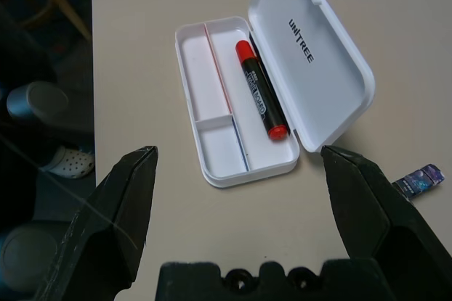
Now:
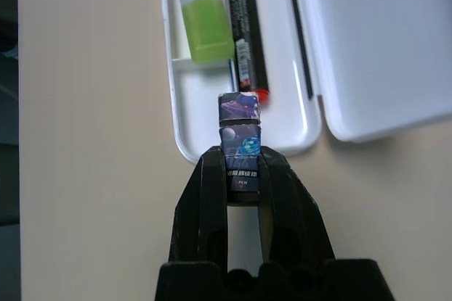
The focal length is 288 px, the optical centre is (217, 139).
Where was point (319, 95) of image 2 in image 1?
[294, 129]
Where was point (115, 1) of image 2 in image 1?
[155, 94]
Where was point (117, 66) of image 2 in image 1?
[159, 131]
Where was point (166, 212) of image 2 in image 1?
[201, 221]
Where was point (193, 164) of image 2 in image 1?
[216, 186]
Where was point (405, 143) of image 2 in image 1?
[363, 155]
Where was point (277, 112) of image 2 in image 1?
[269, 145]
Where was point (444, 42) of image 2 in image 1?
[344, 79]
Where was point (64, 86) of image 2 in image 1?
[125, 148]
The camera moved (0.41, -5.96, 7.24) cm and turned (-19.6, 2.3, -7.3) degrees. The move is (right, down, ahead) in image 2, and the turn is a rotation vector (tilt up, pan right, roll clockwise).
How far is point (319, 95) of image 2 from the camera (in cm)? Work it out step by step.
Match in image 1: (294, 129)
Lens distortion: small
Corrected for the turn = (294, 129) rotated by (19.6, -2.3, 7.3) degrees = (294, 36)
Shift in y = 36 - 95 = -59 px
Pixels from centre = 36 - 139 = -103 px
Depth = (focal length * move down - pixels from centre * move ahead) / shift = (288 * (-5.96) - (-103) * 7.24) / (-59) = (-1716.48 - (-745.72)) / (-59) = -970.76 / (-59) = 16.5 cm
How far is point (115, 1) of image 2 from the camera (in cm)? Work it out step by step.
Match in image 1: (155, 94)
Lens distortion: small
Corrected for the turn = (155, 94) rotated by (19.6, -2.3, 7.3) degrees = (148, -28)
Shift in x = 148 - 115 = 33 px
Pixels from centre = 148 - 217 = -69 px
Depth = (focal length * move right - pixels from centre * move ahead) / shift = (288 * 0.41 - (-69) * 7.24) / 33 = (118.08 - (-499.56)) / 33 = 617.64 / 33 = 18.7 cm
